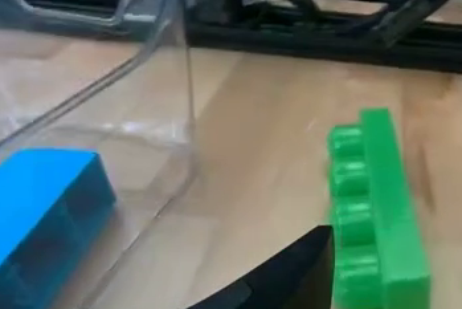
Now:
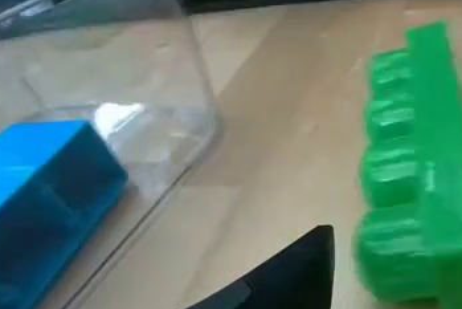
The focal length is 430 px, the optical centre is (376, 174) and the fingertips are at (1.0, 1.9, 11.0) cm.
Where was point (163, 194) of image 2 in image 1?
[150, 220]
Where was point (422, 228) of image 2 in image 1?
[377, 261]
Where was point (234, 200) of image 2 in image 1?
[215, 230]
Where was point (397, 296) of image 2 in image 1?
out of view
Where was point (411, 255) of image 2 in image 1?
[368, 279]
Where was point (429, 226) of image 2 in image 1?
[382, 258]
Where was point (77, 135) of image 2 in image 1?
[89, 164]
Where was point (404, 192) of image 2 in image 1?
[363, 236]
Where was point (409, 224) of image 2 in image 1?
[367, 258]
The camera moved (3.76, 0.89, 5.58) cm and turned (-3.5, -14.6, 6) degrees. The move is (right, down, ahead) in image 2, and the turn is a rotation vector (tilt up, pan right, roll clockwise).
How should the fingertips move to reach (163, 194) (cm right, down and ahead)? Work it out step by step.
In image 1: (150, 220)
Lens distortion: small
Without the rotation = (150, 220) rotated by (3.5, 14.6, -6) degrees = (280, 206)
Parallax in x = 280 - 163 = 117 px
Pixels from centre = 280 - 376 = -96 px
Depth = (focal length × move right - pixels from centre × move ahead) / parallax = (430 × 3.76 - (-96) × 5.58) / 117 = (1616.8 - (-535.68)) / 117 = 2152.48 / 117 = 18.4 cm
Right of the camera = (x - centre x) × depth / focal length = (163 - 376) × 18.4 / 430 = -9.1 cm
Down from the camera = (y - centre y) × depth / focal length = (194 - 174) × 18.4 / 430 = 0.9 cm
Offset = (right, down, depth) - fingertips = (-9.1, 0.9, 18.4) - (1.0, 1.9, 11.0) = (-10.1, -1.0, 7.4) cm
Between the fingers? no
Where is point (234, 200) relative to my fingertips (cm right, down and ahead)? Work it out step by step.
In image 1: (215, 230)
Lens distortion: small
Without the rotation = (215, 230) rotated by (3.5, 14.6, -6) degrees = (337, 211)
Parallax in x = 337 - 234 = 103 px
Pixels from centre = 337 - 376 = -39 px
Depth = (focal length × move right - pixels from centre × move ahead) / parallax = (430 × 3.76 - (-39) × 5.58) / 103 = (1616.8 - (-217.62)) / 103 = 1834.42 / 103 = 17.8 cm
Right of the camera = (x - centre x) × depth / focal length = (234 - 376) × 17.8 / 430 = -5.9 cm
Down from the camera = (y - centre y) × depth / focal length = (200 - 174) × 17.8 / 430 = 1.1 cm
Offset = (right, down, depth) - fingertips = (-5.9, 1.1, 17.8) - (1.0, 1.9, 11.0) = (-6.9, -0.8, 6.8) cm
Between the fingers? no
